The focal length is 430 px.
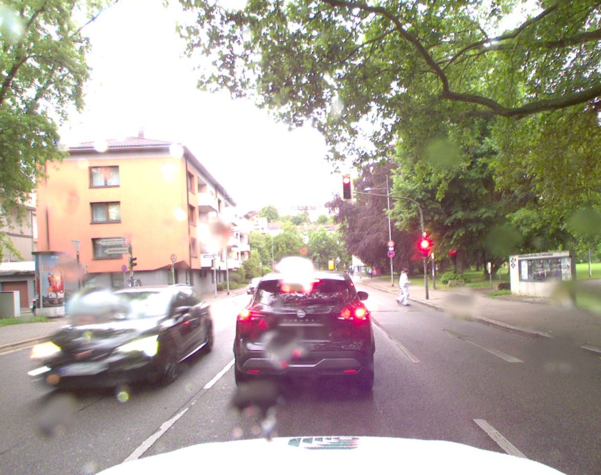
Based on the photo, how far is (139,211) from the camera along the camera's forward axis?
34594 millimetres

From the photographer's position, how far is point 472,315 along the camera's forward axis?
1414 cm

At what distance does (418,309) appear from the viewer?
1788 cm

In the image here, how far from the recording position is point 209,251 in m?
40.4

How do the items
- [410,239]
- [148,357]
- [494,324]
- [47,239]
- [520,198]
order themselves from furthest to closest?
[410,239] > [47,239] > [520,198] > [494,324] > [148,357]

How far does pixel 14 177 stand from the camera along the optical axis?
15.9 metres

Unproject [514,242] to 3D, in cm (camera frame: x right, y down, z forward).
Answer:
(1538, 44, 3065)

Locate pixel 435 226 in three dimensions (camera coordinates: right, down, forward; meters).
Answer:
(11.18, -0.82, 35.53)

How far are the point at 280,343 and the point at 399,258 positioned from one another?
1981 inches

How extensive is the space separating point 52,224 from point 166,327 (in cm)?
3289

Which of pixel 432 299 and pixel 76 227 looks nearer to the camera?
pixel 432 299

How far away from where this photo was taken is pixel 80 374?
5.95m

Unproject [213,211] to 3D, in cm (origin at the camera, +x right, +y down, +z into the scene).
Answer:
(-862, -250, 4414)

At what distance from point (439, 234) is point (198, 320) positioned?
29.5m

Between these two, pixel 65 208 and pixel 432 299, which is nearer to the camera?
pixel 432 299

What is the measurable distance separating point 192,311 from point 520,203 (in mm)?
28150

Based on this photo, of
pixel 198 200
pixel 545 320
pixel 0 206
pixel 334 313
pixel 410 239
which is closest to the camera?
pixel 334 313

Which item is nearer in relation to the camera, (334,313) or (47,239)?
(334,313)

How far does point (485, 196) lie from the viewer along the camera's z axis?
36.6m

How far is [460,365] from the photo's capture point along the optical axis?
270 inches

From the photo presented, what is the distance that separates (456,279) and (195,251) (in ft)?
72.9

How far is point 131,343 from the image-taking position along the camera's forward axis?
20.5ft

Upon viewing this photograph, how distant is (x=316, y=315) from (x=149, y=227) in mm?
31665
